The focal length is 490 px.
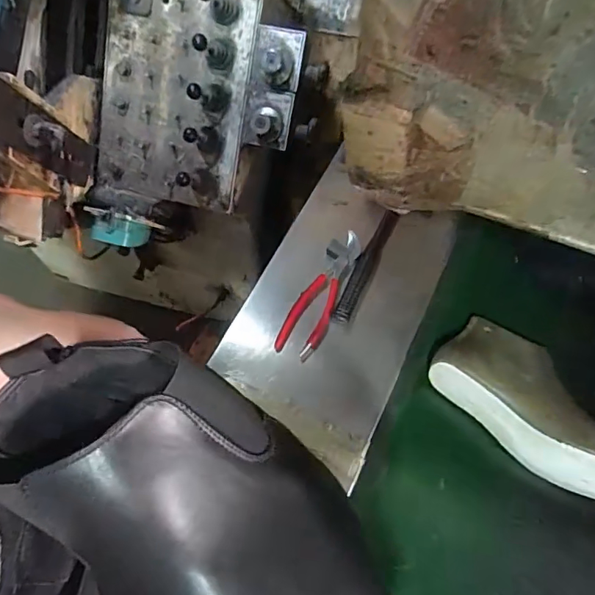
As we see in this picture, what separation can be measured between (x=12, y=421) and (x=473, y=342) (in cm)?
52.1

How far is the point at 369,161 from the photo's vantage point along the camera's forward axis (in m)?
0.266

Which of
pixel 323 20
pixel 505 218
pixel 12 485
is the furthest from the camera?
pixel 323 20

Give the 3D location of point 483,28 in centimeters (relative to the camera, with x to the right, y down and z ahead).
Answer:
(7.0, -10.1, 19.1)

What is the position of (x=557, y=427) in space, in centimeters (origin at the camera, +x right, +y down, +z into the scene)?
(27.9, 14.0, 52.4)

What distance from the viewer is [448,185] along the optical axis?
0.859 ft

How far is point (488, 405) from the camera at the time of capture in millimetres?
568

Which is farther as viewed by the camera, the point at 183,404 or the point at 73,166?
the point at 73,166

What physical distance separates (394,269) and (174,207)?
40.9 cm

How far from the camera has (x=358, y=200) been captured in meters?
0.739

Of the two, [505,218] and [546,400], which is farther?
[546,400]

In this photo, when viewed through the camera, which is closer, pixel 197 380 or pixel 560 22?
pixel 560 22

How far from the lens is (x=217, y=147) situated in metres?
0.771

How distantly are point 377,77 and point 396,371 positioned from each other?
484 millimetres

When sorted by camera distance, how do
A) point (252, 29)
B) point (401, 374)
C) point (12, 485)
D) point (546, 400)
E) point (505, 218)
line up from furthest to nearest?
point (252, 29) → point (401, 374) → point (546, 400) → point (505, 218) → point (12, 485)

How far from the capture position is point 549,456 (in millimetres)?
535

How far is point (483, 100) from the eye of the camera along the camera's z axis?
0.708 feet

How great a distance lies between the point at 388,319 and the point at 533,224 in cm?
41.5

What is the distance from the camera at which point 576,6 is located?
170mm

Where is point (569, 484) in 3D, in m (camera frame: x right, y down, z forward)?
(0.305, 0.210, 0.542)

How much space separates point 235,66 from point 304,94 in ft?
0.372

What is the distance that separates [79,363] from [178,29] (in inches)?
26.91

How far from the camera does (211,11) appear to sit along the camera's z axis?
2.422 ft
